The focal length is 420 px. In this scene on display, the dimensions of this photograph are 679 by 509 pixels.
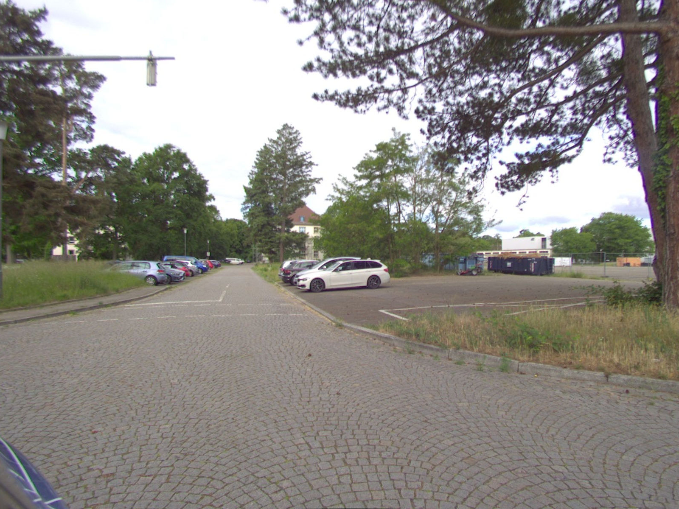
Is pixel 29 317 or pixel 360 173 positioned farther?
pixel 360 173

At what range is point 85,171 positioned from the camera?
74201 mm

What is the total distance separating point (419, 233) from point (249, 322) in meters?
20.7

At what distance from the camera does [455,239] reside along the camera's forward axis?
31.5 m

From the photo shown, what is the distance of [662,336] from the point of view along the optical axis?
246 inches

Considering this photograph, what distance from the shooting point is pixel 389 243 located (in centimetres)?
3111

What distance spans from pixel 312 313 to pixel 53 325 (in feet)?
20.5

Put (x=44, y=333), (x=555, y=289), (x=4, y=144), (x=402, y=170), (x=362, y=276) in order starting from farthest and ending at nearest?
1. (x=402, y=170)
2. (x=4, y=144)
3. (x=362, y=276)
4. (x=555, y=289)
5. (x=44, y=333)

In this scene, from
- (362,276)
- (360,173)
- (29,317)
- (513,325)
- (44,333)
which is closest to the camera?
(513,325)

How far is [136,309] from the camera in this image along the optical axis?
1318cm

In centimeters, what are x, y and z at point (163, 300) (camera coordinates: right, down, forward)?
(-653, 168, 1600)

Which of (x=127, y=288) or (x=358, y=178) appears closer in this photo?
(x=127, y=288)

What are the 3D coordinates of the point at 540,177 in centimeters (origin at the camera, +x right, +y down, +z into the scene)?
(755, -280, 1563)

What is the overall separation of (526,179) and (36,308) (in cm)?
1651

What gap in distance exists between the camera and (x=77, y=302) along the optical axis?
14928mm

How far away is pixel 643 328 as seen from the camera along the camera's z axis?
699 centimetres

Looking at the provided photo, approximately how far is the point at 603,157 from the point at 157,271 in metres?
23.0

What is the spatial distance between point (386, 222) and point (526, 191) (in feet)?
54.9

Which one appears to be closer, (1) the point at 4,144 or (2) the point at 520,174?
(2) the point at 520,174

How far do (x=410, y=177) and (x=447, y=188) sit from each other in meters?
3.13

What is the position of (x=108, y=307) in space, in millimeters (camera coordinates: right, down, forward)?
(-7628, 1712, 14337)

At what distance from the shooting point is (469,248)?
31860 mm

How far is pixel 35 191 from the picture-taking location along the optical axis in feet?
82.3
